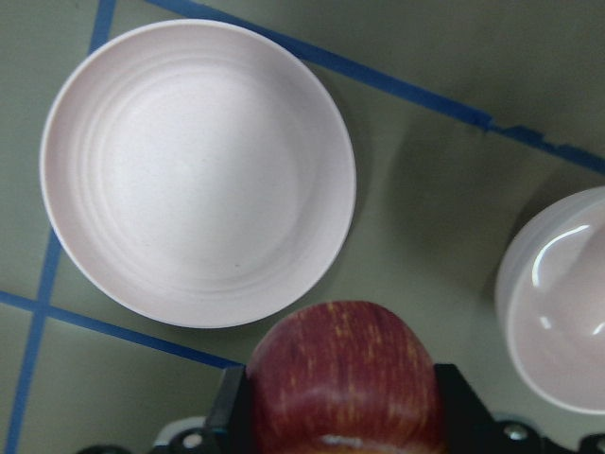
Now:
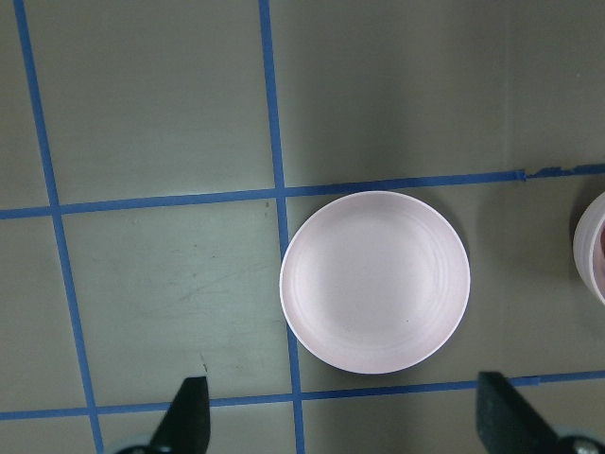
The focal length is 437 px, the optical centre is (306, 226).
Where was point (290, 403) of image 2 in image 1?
[28, 314]
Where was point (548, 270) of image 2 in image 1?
[458, 274]
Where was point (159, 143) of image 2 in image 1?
out of view
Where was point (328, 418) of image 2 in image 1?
[79, 354]
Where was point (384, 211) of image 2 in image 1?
[262, 82]
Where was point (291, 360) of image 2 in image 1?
[47, 254]
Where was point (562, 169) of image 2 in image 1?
[544, 140]
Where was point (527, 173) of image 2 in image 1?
[494, 122]
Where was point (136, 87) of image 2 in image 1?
out of view
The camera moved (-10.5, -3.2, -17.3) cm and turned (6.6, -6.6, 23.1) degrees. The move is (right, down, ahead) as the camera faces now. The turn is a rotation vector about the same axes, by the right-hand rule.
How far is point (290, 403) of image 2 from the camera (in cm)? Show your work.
In image 1: (28, 314)
Lens distortion: small
Corrected for the turn = (28, 314) rotated by (-6.6, 6.6, -23.1) degrees = (147, 452)
Shift in x = 147 − 290 = -143 px
Pixels from centre = 147 − 306 = -159 px
Depth = (focal length × move right − pixels from centre × move ahead) ÷ shift = (437 × (-10.5) − (-159) × (-17.3)) ÷ (-143) = (-4588.5 − 2750.7) ÷ (-143) = -7339.2 ÷ (-143) = 51.3 cm
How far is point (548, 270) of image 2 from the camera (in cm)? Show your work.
In image 1: (458, 274)
Lens distortion: small
Corrected for the turn = (458, 274) rotated by (-6.6, 6.6, -23.1) degrees = (536, 250)
Shift in y = 250 − 270 = -20 px
Pixels from centre = 250 − 226 = 24 px
Depth = (focal length × move down − pixels from centre × move ahead) ÷ shift = (437 × (-3.2) − 24 × (-17.3)) ÷ (-20) = (-1398.4 − (-415.2)) ÷ (-20) = -983.2 ÷ (-20) = 49.2 cm
